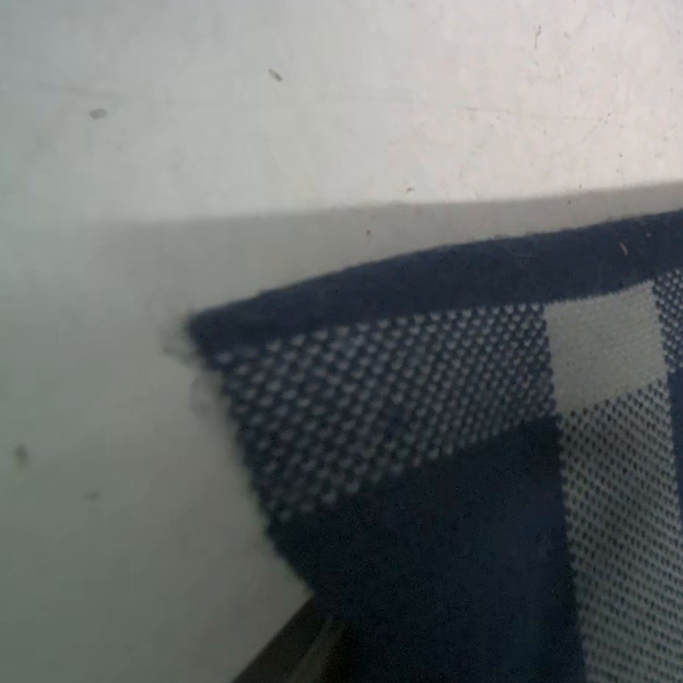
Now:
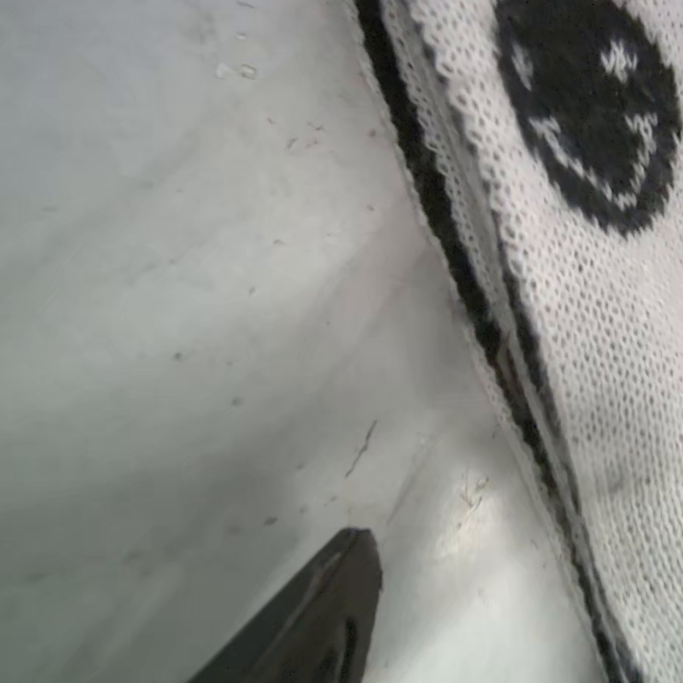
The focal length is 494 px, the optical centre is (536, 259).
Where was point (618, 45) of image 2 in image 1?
moved
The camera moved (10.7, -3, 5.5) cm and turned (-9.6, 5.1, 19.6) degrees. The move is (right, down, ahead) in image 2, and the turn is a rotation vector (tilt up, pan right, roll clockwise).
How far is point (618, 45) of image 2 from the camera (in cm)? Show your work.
Same point in image 1: it moved, so can't triangulate
Estimated depth: about 13.3 cm
